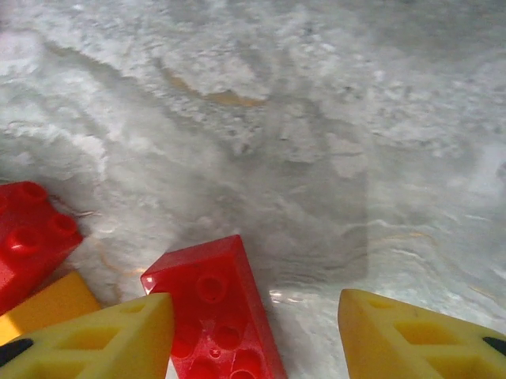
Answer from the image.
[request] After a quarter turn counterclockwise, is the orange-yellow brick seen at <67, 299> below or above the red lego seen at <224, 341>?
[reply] below
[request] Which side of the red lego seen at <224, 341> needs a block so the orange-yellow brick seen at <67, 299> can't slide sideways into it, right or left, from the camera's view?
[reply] left
